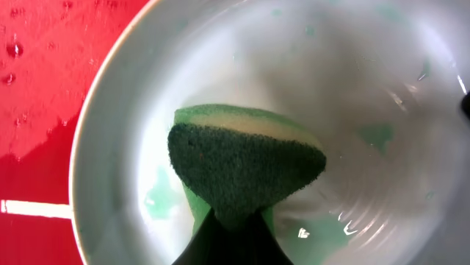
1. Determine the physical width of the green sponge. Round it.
4 centimetres
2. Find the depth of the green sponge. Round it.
8 centimetres
